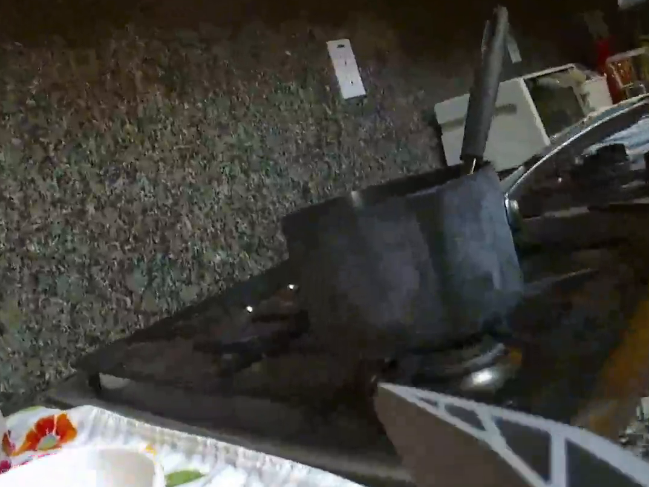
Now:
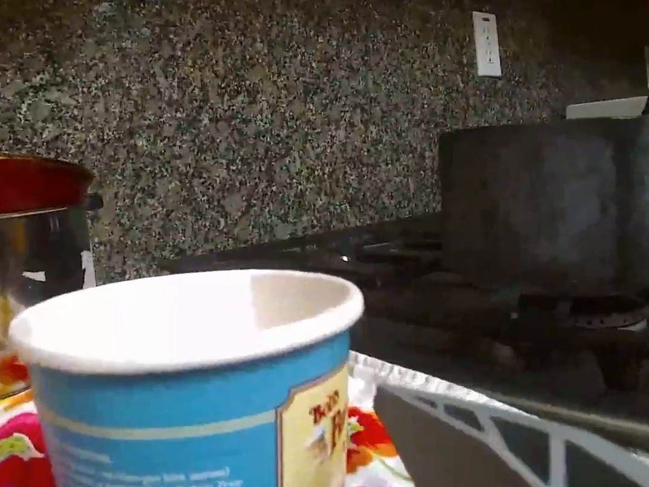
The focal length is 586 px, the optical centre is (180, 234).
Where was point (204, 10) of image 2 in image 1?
[68, 107]
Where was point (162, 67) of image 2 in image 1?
[38, 170]
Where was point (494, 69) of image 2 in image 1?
[358, 89]
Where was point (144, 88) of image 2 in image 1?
[25, 195]
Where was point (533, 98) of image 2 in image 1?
[401, 106]
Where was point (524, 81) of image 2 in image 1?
[389, 92]
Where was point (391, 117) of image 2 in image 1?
[269, 160]
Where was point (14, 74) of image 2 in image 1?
out of view
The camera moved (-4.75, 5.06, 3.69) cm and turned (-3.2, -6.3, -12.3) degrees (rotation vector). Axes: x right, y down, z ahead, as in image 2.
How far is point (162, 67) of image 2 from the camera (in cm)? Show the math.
Match in image 1: (38, 170)
Lens distortion: small
Corrected for the turn = (38, 170) rotated by (3.2, 6.3, 12.3) degrees = (123, 117)
Disparity in y = 117 − 67 = 50 px
Pixels from centre = 117 − 234 = -117 px
Depth = (focal length × move down − pixels from centre × move ahead) / disparity = (586 × 5.06 − (-117) × 3.69) / 50 = (2965.16 − (-431.73)) / 50 = 3396.89 / 50 = 67.9 cm
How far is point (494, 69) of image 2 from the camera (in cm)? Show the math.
Match in image 1: (358, 89)
Lens distortion: too large to triangulate
Depth by eye ≈ 100.0 cm
